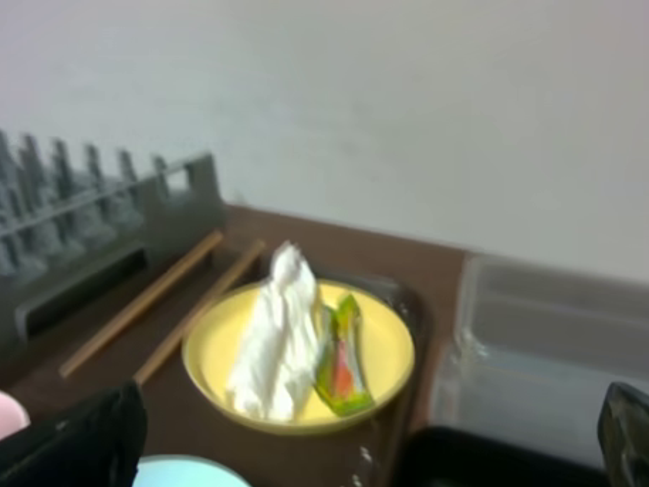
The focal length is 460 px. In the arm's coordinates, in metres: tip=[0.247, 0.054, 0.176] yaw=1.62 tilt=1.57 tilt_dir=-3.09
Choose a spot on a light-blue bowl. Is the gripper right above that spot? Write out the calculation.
Light-blue bowl: at (186, 483)
Where the gripper would land: below the picture
Offset right in the picture ~ -0.088 m
Offset up in the picture ~ 0.094 m
Picture right, in the arm's axes = (cos(yaw), sin(yaw)) = (cos(1.62), sin(1.62)) = (-0.049, 0.999)
Picture up, in the arm's axes = (-sin(yaw), cos(yaw)) = (-0.999, -0.049)
Move = offset right * picture right + offset up * picture up = -0.088 * (-0.049, 0.999) + 0.094 * (-0.999, -0.049) = (-0.090, -0.093) m
New position = tip + move = (0.247, 0.054) + (-0.090, -0.093) = (0.157, -0.039) m
Distance to move = sqrt((-0.090)**2 + (-0.093)**2) = 0.129 m
Lined up (within 0.02 m)? 0.129 >= 0.02, so no
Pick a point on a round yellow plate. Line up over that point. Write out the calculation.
Round yellow plate: at (210, 342)
Where the gripper would land: below the picture
Offset right in the picture ~ -0.128 m
Offset up in the picture ~ 0.251 m
Picture right, in the arm's axes = (cos(yaw), sin(yaw)) = (cos(1.62), sin(1.62)) = (-0.049, 0.999)
Picture up, in the arm's axes = (-sin(yaw), cos(yaw)) = (-0.999, -0.049)
Move = offset right * picture right + offset up * picture up = -0.128 * (-0.049, 0.999) + 0.251 * (-0.999, -0.049) = (-0.244, -0.140) m
New position = tip + move = (0.247, 0.054) + (-0.244, -0.140) = (0.003, -0.086) m
Distance to move = sqrt((-0.244)**2 + (-0.140)**2) = 0.281 m
Lined up before moving (within 0.02 m)? 0.281 >= 0.02, so no
